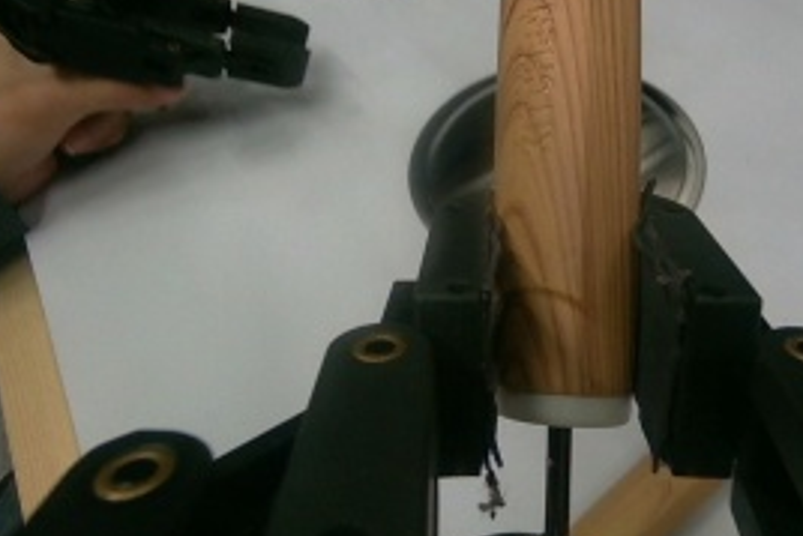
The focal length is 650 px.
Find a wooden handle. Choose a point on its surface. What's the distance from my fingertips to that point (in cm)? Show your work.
Where the fingertips would meet: at (544, 255), depth ≈ 11.2 cm
Wooden handle: at (567, 124), depth ≈ 9.9 cm
Ahead = object depth - fingertip depth = 9.9 - 11.2 = -1.3 cm
Right of the fingertips ≈ 0.3 cm
Down from the fingertips ≈ -2.1 cm
Distance = sqrt(ahead^2 + right^2 + down^2) = sqrt((-1.3)^2 + 0.3^2 + (-2.1)^2) = 2.5 cm
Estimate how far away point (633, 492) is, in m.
0.213
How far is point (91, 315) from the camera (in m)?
0.303
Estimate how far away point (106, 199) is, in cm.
35.1
